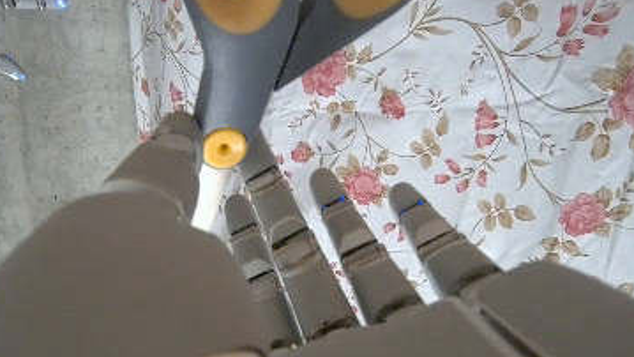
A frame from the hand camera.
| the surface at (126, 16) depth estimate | 93.7 cm |
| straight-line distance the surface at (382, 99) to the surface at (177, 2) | 44.3 cm |
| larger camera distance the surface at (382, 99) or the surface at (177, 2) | the surface at (177, 2) |
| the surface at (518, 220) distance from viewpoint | 55.3 cm |
